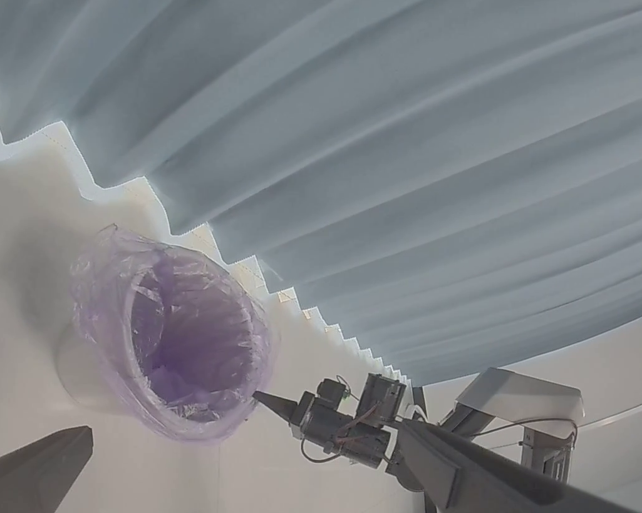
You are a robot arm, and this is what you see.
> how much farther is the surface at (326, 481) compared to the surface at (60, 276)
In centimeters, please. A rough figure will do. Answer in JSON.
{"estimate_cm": 54}
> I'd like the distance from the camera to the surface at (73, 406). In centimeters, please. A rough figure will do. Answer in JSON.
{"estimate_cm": 38}
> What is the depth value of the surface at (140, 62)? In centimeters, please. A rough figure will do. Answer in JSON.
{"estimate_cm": 43}
